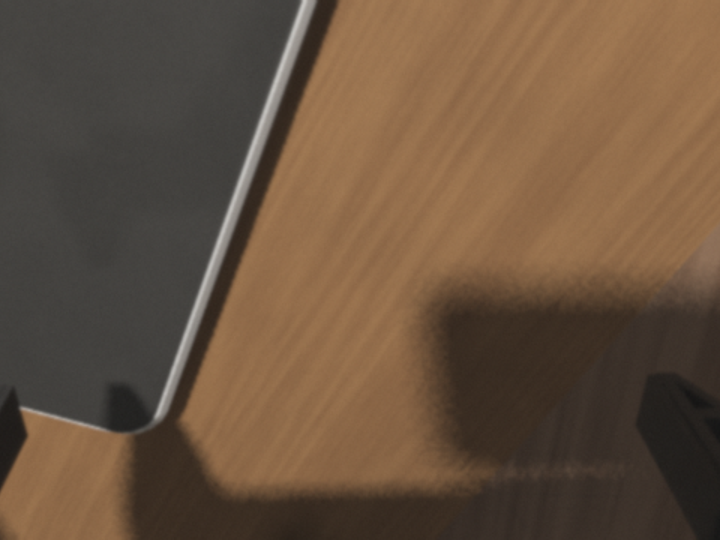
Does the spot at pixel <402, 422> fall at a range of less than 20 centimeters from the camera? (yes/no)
Yes

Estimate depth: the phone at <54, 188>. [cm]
12.5 centimeters

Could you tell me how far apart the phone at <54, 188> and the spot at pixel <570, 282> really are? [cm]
9.9 centimeters

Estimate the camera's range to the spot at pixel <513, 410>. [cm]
16.5 centimeters

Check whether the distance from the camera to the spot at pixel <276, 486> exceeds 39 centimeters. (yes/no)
No

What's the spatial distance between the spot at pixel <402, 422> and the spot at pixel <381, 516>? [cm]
3.0 centimeters

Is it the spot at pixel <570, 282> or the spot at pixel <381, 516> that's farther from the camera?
The spot at pixel <381, 516>

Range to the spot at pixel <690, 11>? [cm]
12.5 centimeters

